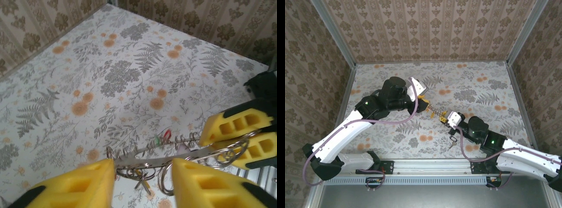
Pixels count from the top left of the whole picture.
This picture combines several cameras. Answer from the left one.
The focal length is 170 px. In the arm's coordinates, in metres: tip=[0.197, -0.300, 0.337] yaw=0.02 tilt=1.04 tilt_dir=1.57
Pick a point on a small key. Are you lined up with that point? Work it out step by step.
Small key: pixel (147, 183)
Going straight down, the gripper lands at: (138, 202)
Error right in the picture ≈ 0.020 m
Error up in the picture ≈ 0.037 m
Picture right, in the arm's axes = (cos(yaw), sin(yaw)) = (cos(0.02), sin(0.02)) = (1.000, 0.020)
Picture up, in the arm's axes = (-sin(yaw), cos(yaw)) = (-0.020, 1.000)
Move = error right × picture right + error up × picture up = 0.020 × (1.000, 0.020) + 0.037 × (-0.020, 1.000) = (0.019, 0.037) m
Goal = tip + move = (0.197, -0.300) + (0.019, 0.037) = (0.216, -0.263) m
Length of the move = √(0.019² + 0.037²) = 0.042 m
Lined up (within 0.02 m)? 0.042 ≥ 0.02, so no
